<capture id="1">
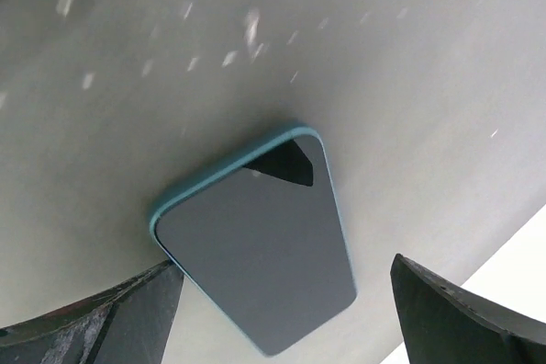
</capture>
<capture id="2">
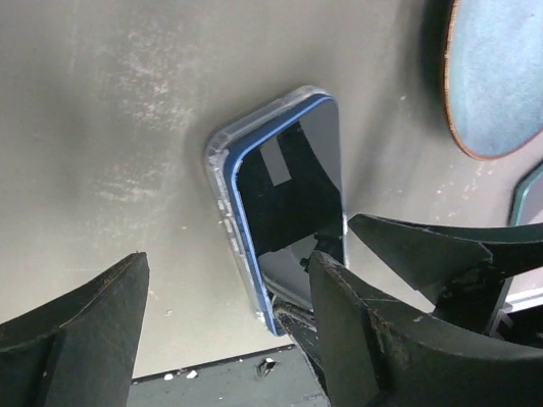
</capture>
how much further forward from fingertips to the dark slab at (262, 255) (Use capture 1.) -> 1.3 centimetres
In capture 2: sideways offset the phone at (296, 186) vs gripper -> 3.6 centimetres to the right
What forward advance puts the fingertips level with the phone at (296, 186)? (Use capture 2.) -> 6.2 centimetres
